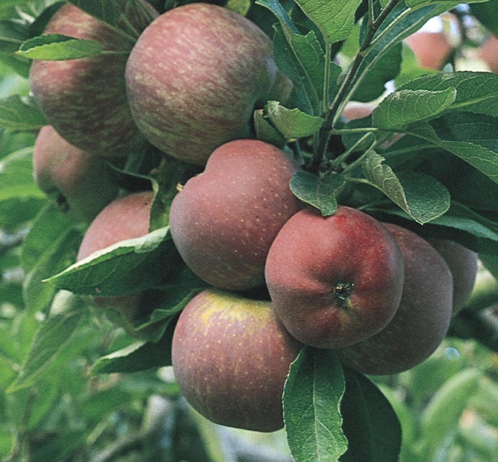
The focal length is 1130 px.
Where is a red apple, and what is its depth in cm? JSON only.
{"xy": [200, 79], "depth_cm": 56.6}
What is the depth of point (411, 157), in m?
0.59
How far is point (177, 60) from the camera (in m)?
0.57
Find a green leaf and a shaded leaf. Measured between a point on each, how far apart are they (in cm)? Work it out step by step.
Green leaf: pixel (123, 267), depth ≈ 58.3 cm
Shaded leaf: pixel (317, 190), depth ≈ 54.2 cm
Offset in the image plane ≈ 10.6 cm
Depth offset = 58.3 - 54.2 = 4.1 cm
Distance = √(offset in the image plane² + depth offset²) = √(10.6² + 4.1²) = 11.4 cm
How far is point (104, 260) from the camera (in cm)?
57.4
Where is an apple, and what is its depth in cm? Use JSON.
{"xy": [410, 313], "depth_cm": 55.0}
